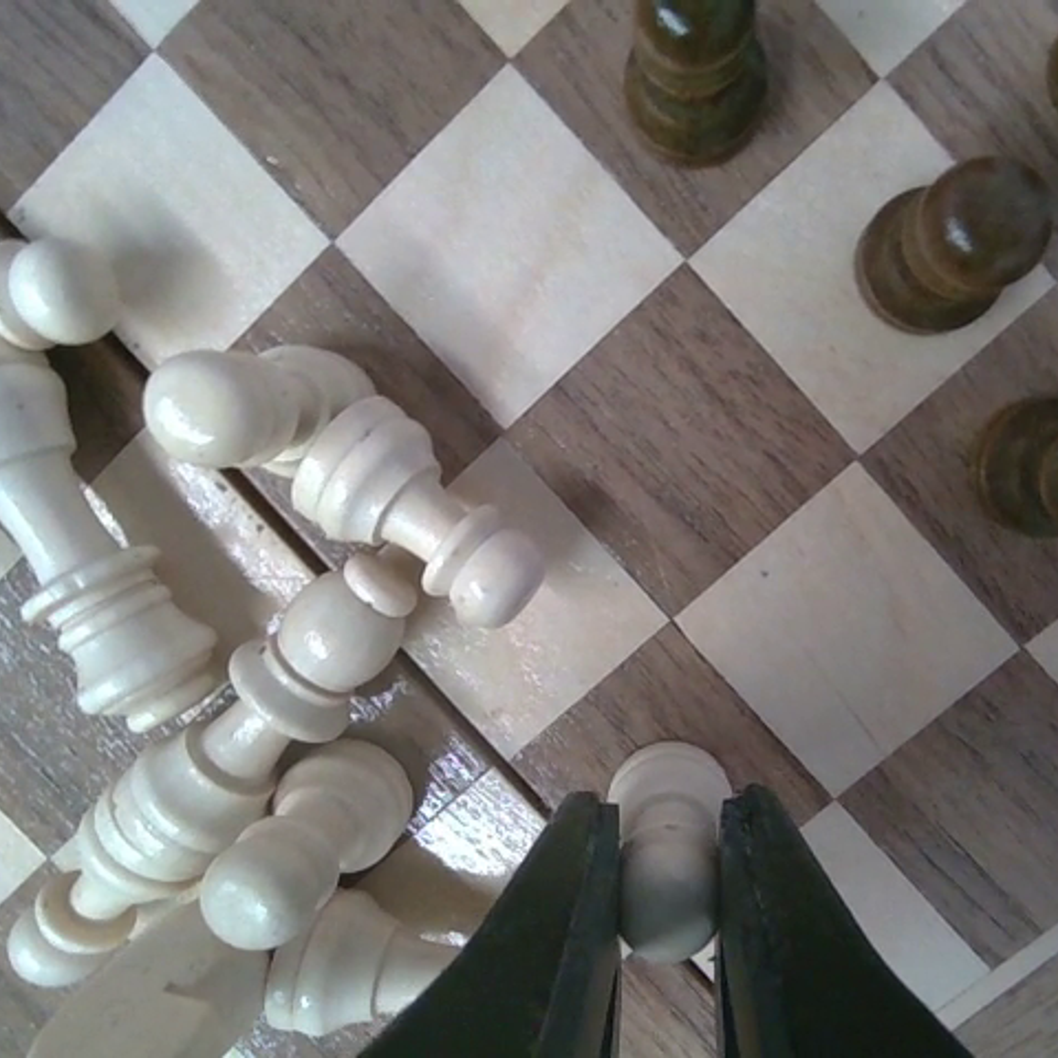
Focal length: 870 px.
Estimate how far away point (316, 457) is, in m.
0.091
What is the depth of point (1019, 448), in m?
0.090
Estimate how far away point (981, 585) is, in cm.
10.3
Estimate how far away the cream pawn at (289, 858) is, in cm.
9.8
